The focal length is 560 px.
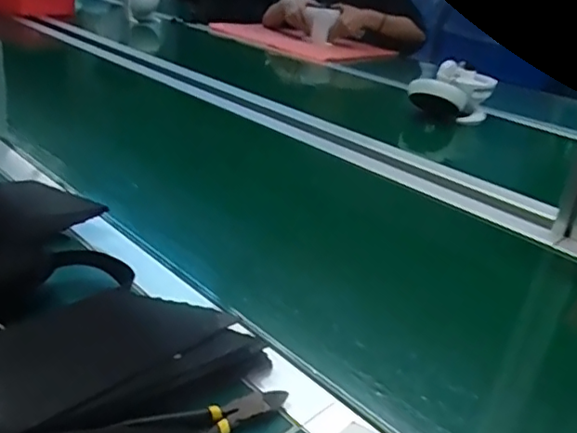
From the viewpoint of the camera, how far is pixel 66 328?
413mm

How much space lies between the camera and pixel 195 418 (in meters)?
0.38

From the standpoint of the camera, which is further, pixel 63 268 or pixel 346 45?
pixel 346 45

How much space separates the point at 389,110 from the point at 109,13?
130.8cm

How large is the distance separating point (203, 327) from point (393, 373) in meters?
0.16

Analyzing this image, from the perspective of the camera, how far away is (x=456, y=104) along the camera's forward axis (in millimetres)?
1118

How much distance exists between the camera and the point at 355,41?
174.9 centimetres

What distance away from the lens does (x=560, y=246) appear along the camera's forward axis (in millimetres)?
715

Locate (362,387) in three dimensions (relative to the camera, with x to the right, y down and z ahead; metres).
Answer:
(0.057, 0.132, 0.436)

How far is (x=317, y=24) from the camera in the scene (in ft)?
5.59

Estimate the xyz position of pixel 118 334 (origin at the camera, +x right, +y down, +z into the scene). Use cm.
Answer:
(-12.3, 8.5, 40.9)

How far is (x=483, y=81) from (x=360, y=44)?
68.6 cm

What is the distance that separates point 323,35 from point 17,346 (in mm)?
1503

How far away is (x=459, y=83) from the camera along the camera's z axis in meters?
1.11

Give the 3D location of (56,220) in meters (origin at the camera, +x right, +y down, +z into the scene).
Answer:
(-0.239, 0.004, 0.580)

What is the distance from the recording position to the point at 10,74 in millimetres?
1853

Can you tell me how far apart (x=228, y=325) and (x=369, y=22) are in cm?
148.0

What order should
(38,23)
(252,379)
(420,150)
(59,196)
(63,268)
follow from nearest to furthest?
(252,379)
(63,268)
(59,196)
(420,150)
(38,23)

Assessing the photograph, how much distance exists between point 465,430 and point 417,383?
5.2 centimetres

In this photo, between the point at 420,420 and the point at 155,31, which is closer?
the point at 420,420

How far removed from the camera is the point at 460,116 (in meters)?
1.13

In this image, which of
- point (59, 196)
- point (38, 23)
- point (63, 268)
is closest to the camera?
point (63, 268)

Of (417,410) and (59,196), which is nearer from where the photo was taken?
(417,410)
